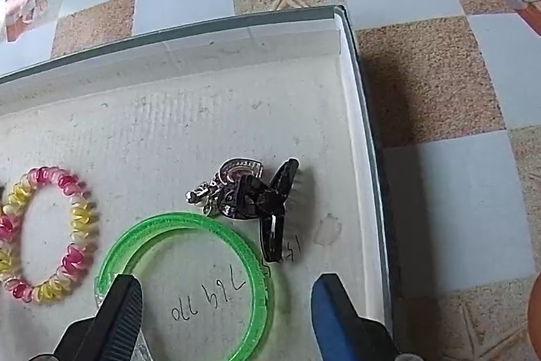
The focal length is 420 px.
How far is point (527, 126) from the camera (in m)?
0.16
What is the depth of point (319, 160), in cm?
18.1
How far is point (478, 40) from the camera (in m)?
0.17
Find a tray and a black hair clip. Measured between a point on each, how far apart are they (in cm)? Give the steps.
Tray: pixel (143, 117), depth: about 21.3 cm
Black hair clip: pixel (237, 193), depth: about 16.6 cm
Offset in the image plane: about 6.1 cm
Depth offset = 21.3 - 16.6 = 4.7 cm
Distance = sqrt(offset in the image plane^2 + depth offset^2) = sqrt(6.1^2 + 4.7^2) = 7.7 cm
